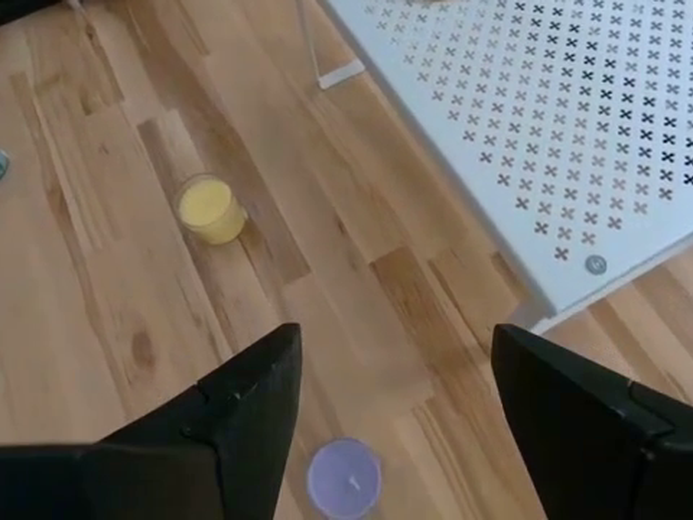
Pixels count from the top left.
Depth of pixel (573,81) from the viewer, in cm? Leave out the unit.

26.0

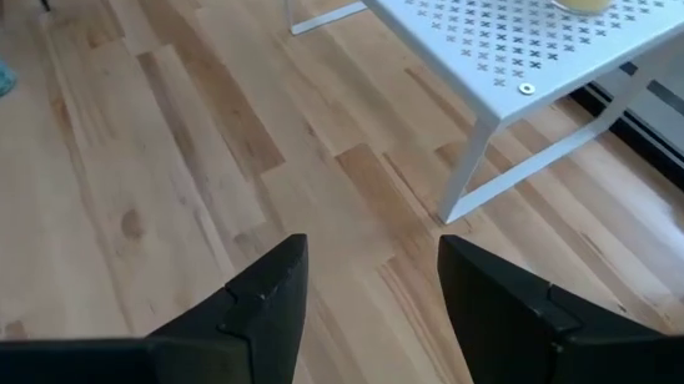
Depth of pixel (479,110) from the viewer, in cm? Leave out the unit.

25.0

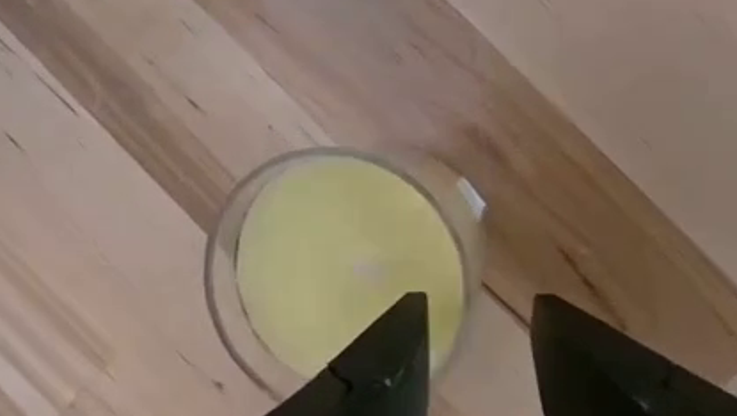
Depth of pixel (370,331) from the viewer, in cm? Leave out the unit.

8.7

